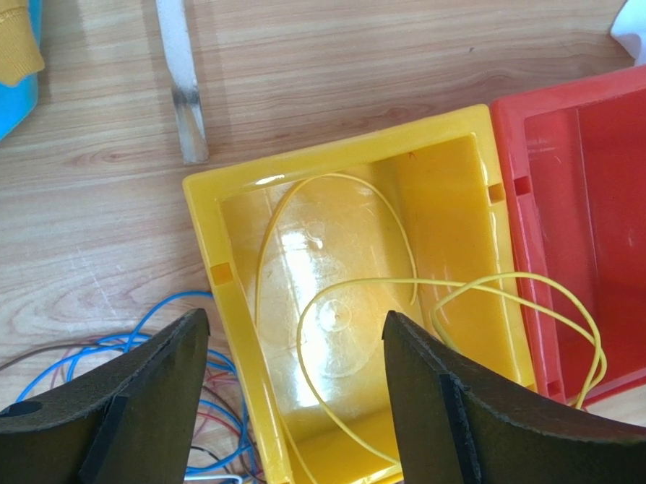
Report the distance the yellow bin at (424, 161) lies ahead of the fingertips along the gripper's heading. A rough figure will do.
4 inches from the fingertips.
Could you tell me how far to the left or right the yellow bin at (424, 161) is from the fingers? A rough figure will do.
2 inches right, roughly.
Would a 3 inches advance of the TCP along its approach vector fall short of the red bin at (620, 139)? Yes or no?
yes
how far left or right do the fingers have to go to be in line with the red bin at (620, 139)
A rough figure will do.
Roughly 7 inches right for the red bin at (620, 139).
